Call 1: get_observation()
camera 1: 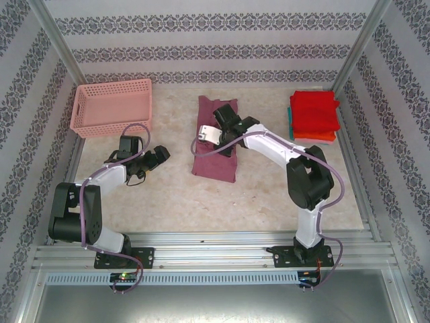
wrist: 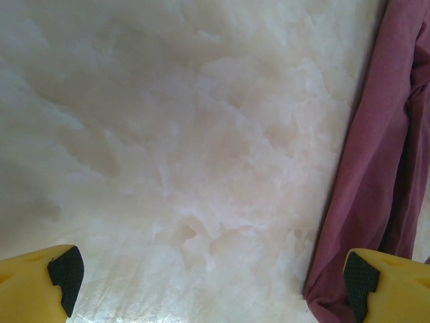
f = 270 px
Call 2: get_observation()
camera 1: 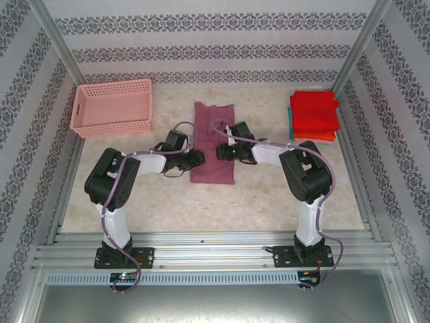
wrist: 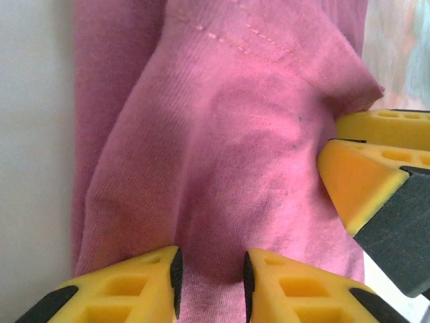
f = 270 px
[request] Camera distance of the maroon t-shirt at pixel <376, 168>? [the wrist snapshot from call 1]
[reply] Around 231 millimeters
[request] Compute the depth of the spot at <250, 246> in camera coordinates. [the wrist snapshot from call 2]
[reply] Around 102 millimeters
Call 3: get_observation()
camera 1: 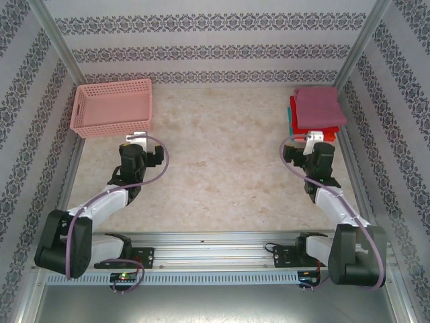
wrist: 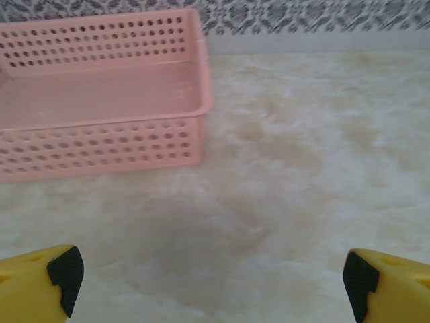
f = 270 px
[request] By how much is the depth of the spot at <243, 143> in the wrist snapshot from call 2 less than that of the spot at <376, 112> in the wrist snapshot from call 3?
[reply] 249 millimeters
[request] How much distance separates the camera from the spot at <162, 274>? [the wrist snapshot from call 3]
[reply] Around 225 millimeters
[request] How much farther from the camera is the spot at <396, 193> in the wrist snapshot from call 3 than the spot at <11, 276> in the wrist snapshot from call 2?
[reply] 201 millimeters
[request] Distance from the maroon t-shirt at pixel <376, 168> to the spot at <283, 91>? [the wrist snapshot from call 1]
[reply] Around 121 millimeters
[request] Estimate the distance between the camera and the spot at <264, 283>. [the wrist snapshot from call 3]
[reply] Around 217 millimeters
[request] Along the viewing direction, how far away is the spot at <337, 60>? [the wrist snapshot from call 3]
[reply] Around 437 millimeters
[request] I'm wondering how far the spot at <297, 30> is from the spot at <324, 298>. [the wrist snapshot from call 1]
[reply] Around 200 millimeters
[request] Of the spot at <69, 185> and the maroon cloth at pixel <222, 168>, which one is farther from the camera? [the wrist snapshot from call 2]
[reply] The maroon cloth at pixel <222, 168>
